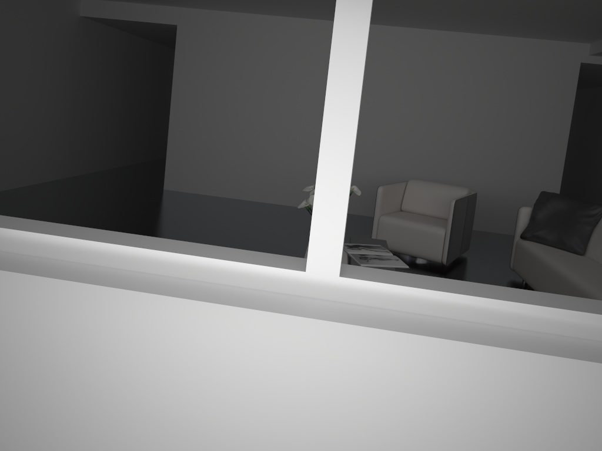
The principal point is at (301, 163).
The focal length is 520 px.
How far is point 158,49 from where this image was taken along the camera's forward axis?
32.5 ft

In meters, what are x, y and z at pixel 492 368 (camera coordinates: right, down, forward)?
(0.56, 0.60, 1.51)

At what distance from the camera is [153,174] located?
8449 mm

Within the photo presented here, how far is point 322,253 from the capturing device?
122 cm

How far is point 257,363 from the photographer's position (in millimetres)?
1596

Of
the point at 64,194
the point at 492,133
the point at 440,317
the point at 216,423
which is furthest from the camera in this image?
the point at 492,133

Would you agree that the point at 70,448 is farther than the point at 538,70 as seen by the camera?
No

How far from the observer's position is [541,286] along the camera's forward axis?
158 inches

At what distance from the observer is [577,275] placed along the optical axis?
11.8 ft

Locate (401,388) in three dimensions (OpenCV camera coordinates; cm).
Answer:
(30, 67, 155)

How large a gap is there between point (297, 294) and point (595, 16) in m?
5.00

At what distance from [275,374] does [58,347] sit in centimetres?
71

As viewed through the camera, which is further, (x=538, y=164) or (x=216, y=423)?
(x=538, y=164)

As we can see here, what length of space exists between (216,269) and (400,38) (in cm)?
590

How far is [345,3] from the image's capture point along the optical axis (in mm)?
1158

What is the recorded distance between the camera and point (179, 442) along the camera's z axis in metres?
1.65

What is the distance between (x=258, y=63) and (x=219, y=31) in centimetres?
68

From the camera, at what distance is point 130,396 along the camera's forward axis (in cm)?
166

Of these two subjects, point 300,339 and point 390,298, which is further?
point 300,339

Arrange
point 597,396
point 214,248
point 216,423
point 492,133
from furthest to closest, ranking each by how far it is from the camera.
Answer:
1. point 492,133
2. point 216,423
3. point 597,396
4. point 214,248

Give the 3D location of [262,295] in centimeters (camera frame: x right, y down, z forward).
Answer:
(-9, 31, 121)

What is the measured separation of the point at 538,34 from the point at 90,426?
6190mm

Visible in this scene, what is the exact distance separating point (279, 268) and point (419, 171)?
5.76 meters
